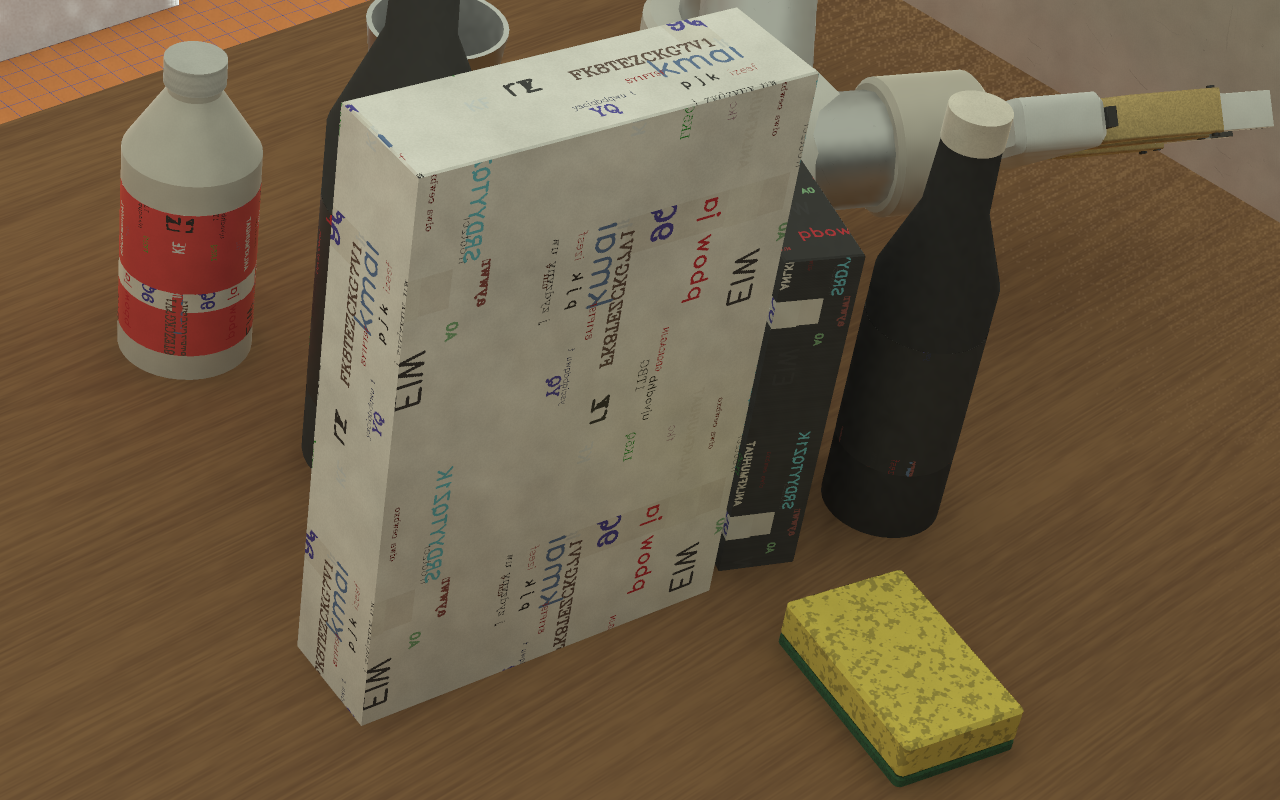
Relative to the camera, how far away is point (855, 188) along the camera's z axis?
133.2 centimetres

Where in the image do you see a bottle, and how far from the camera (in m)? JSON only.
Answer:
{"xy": [189, 223], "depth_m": 1.231}

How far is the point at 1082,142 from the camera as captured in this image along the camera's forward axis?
133.7cm

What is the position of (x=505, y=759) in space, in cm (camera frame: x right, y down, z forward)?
(-5.8, 15.6, 111.7)

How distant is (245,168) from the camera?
4.043 feet

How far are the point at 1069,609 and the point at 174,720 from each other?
43.3 cm

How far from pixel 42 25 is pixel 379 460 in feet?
7.522

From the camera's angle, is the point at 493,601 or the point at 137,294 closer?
the point at 493,601

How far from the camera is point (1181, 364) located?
1.423m

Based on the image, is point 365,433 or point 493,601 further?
point 493,601

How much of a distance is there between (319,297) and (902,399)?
0.912 feet

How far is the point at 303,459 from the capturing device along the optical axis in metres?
1.254

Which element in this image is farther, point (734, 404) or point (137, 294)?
point (137, 294)

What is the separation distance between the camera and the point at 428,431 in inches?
40.58

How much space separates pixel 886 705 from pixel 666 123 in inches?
11.55

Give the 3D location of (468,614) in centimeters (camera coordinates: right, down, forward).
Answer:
(-7.5, 9.3, 111.8)

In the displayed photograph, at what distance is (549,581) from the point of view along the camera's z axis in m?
1.139

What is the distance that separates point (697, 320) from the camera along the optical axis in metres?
1.093

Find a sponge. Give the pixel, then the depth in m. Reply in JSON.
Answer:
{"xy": [900, 677], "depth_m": 1.154}
